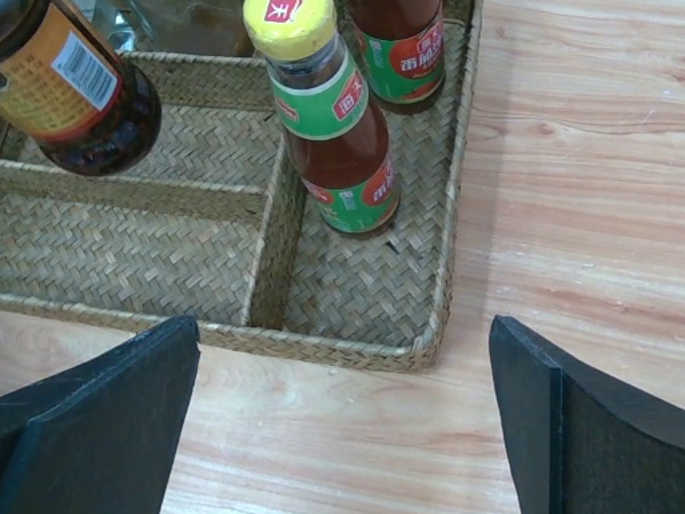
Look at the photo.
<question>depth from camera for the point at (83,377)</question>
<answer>~10.1 cm.</answer>
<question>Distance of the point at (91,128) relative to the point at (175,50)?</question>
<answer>~14.5 cm.</answer>
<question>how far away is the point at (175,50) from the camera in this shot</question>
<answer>~39.2 cm.</answer>
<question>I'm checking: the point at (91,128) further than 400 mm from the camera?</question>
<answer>Nope.</answer>
